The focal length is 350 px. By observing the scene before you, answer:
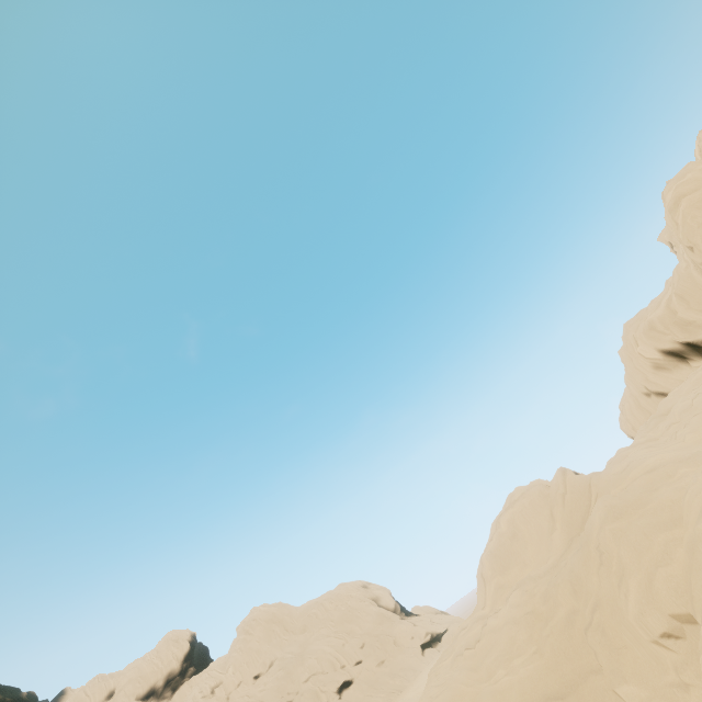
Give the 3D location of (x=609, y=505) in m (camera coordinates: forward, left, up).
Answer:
(14.06, -10.35, -6.17)

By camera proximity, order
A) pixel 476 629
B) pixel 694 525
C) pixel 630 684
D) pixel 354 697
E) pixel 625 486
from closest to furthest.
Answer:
pixel 694 525 < pixel 630 684 < pixel 625 486 < pixel 476 629 < pixel 354 697

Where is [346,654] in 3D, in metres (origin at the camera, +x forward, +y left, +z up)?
(59.50, 0.84, -51.41)

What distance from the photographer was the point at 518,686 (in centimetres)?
1492

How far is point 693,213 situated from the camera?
66.3ft

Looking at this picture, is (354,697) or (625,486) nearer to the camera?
(625,486)

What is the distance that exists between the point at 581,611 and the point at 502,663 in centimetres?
496

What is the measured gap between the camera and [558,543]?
18.0m

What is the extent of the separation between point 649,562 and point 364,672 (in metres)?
64.1

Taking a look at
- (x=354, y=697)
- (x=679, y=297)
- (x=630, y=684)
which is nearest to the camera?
(x=630, y=684)

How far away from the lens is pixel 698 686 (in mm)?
10578

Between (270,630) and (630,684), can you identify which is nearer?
(630,684)

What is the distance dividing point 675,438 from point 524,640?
12685 mm

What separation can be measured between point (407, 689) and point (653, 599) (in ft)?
187

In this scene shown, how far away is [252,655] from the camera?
67.3 metres

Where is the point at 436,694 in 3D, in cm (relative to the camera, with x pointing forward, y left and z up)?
(1753, -425, -1718)

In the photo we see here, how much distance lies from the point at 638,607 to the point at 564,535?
6.21 m

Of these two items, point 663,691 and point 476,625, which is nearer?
point 663,691

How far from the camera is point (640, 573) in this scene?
39.9ft

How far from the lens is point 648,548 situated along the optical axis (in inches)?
476

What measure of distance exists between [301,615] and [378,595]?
16.6 metres

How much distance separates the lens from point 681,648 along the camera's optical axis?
36.4ft

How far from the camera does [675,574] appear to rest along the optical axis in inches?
439
